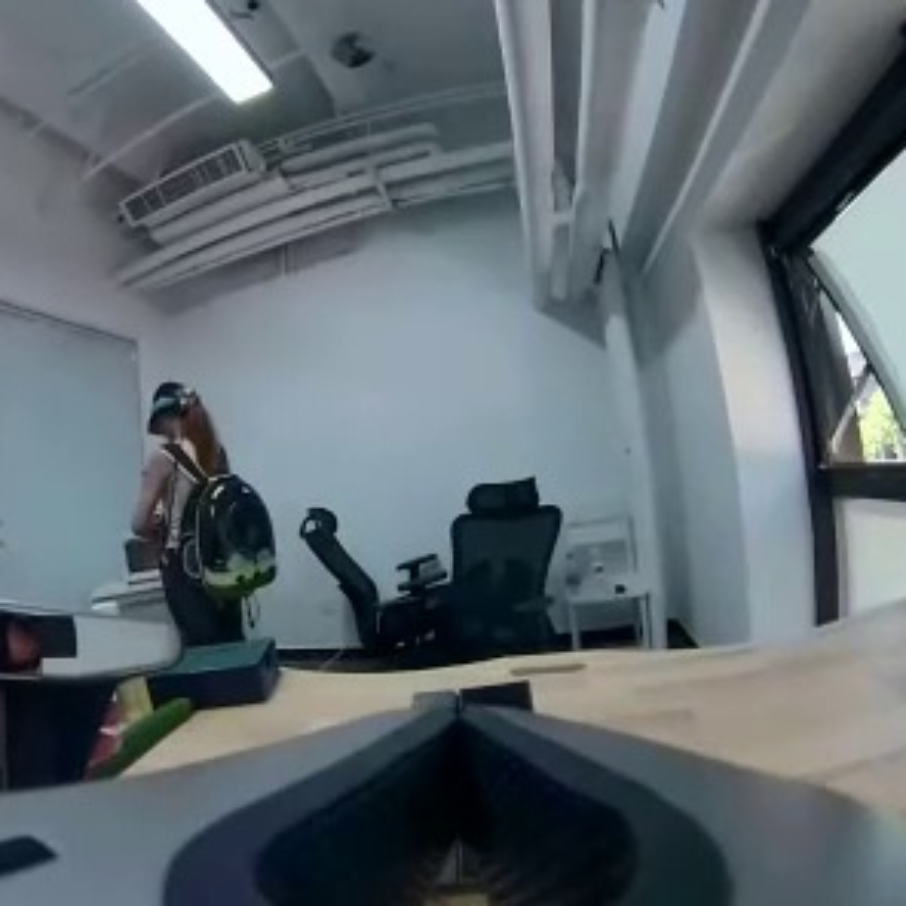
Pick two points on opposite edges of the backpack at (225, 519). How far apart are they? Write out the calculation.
Physical size ≈ 29.2 cm
Endpoints: (182, 525), (267, 514)
Size in the image = √((267 - 182)² + (525 - 514)²) = 86 px
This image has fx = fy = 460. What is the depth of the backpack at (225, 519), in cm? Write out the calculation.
Depth = focal length · physical size / size in the image = 460 · 29.2 / 86 = 156.2 cm
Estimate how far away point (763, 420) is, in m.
1.299
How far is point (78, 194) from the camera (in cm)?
222.9
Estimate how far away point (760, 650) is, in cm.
57.6
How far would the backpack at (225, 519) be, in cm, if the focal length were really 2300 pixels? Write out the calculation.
Depth = focal length · physical size / size in the image = 2300 · 29.2 / 86 = 780.9 cm
